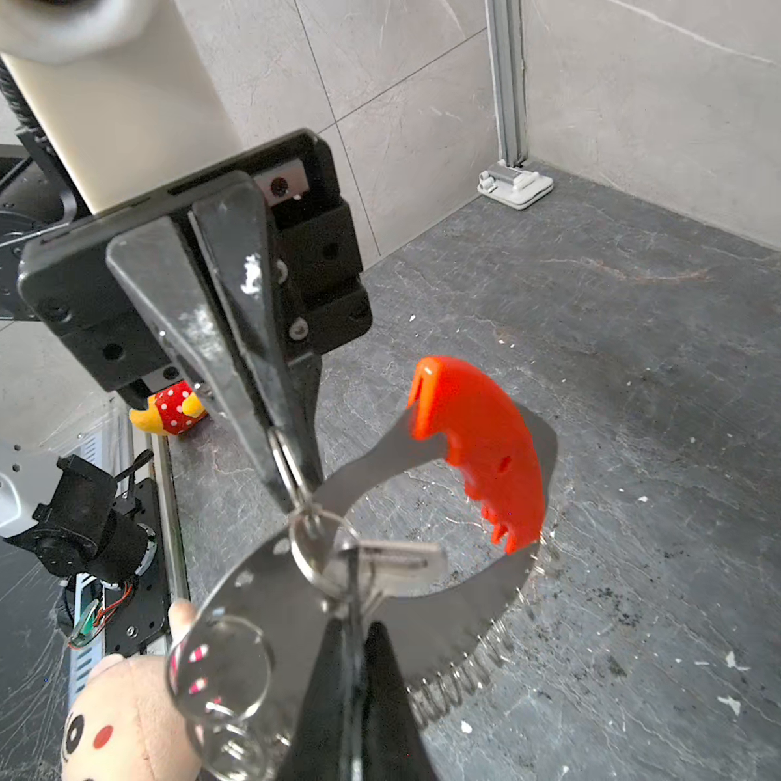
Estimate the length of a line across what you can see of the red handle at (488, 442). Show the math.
True size ≈ 2.2 cm
Opposite edges: (457, 467), (522, 417)
Size in pixels = √((522 − 457)² + (467 − 417)²) = 82 px
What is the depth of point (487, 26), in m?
0.657
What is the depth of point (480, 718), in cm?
31.5
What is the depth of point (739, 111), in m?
0.451
